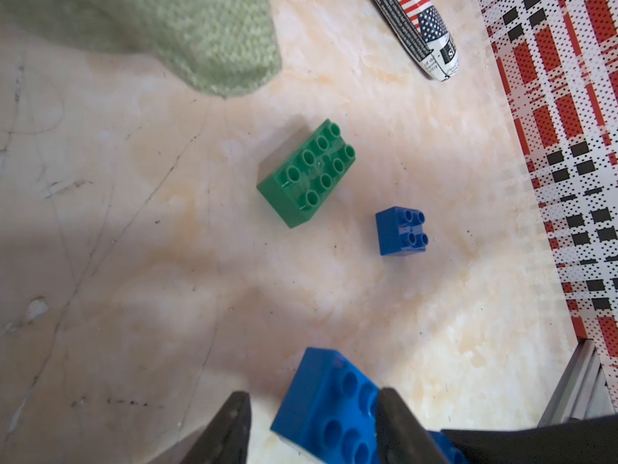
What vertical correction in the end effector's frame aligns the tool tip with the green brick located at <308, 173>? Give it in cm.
4.3 centimetres up.
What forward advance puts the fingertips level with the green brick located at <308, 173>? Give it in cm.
Approximately 10.7 centimetres.
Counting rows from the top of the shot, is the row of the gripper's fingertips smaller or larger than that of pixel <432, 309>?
Larger.
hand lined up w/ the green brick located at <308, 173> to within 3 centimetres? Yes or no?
No.
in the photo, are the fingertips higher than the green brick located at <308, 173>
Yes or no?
No.
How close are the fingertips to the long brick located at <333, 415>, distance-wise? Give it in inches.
About 0.5 inches.
